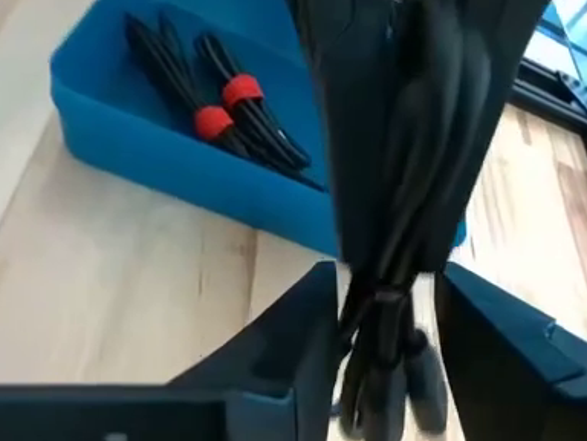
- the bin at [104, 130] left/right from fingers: left: 13.8 centimetres
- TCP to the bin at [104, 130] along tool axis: 15.8 centimetres
